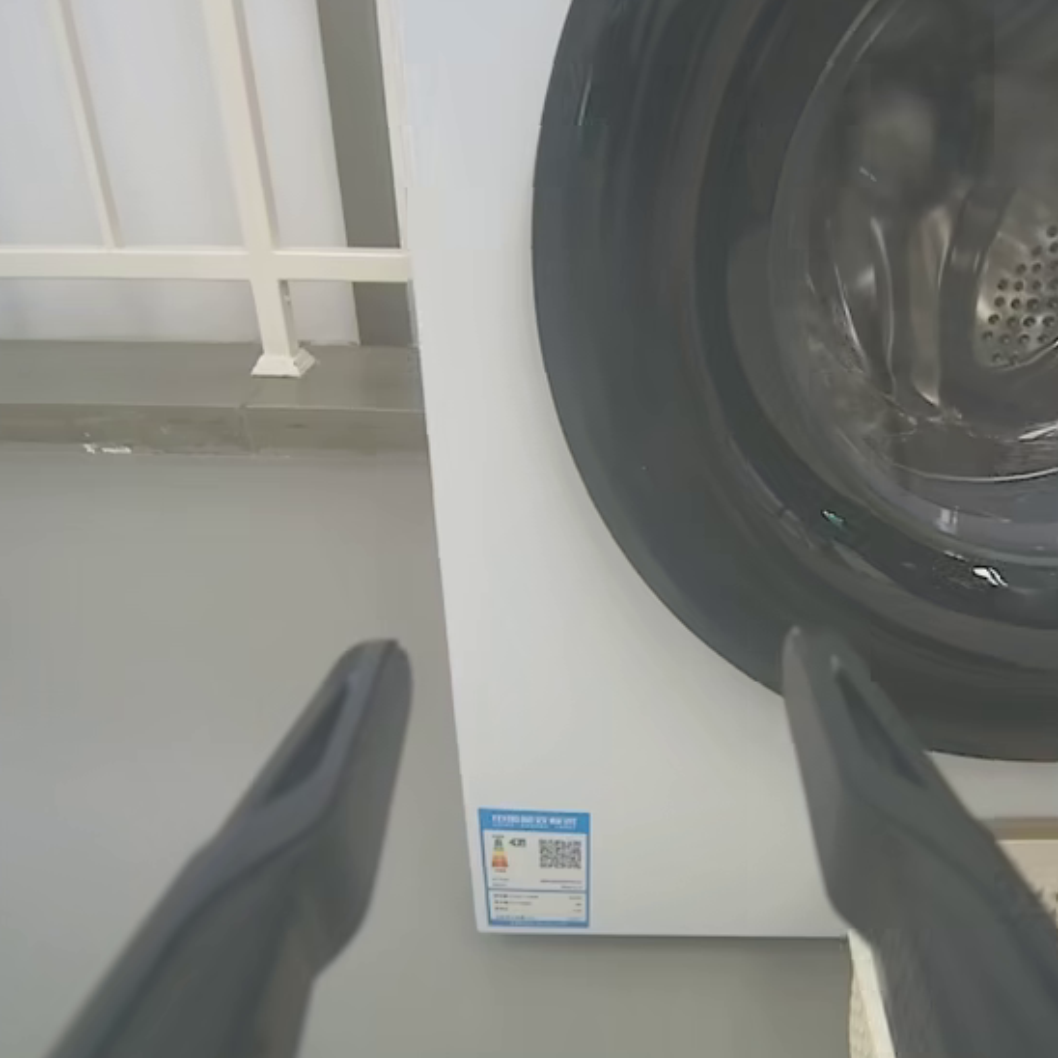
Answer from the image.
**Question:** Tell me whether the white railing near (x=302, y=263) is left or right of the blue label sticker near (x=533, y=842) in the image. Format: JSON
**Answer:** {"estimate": "left"}

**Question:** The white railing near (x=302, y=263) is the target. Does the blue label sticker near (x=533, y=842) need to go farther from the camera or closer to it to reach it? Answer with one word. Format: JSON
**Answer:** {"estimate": "farther"}

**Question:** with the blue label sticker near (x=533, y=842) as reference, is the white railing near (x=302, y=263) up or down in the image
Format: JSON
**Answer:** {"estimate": "up"}

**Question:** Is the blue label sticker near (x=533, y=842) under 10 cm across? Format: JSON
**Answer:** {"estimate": true}

